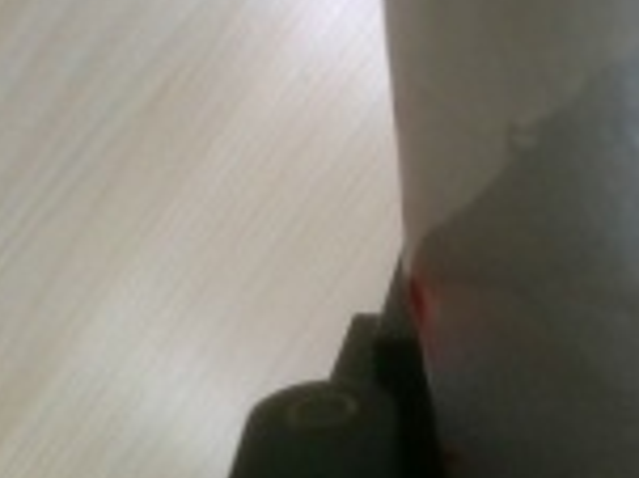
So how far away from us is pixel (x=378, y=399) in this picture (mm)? Its depth is about 74 millimetres.
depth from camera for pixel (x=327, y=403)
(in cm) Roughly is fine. It's roughly 7 centimetres from the lens.
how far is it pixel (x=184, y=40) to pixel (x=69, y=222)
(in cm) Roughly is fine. Best guess: 7 centimetres.
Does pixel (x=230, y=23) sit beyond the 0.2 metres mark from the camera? Yes
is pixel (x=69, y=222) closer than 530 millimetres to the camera Yes
